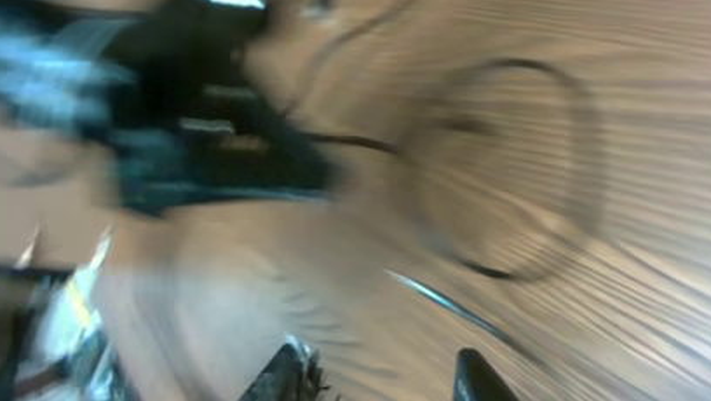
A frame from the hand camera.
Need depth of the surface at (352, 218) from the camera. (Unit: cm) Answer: approximately 51.7 cm
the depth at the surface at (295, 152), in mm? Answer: approximately 251 mm
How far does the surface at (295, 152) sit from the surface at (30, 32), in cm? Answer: approximately 11.6 cm
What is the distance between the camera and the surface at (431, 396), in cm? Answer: approximately 42.1 cm
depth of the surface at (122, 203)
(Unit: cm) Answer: approximately 26.9 cm
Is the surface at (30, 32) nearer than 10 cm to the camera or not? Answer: no
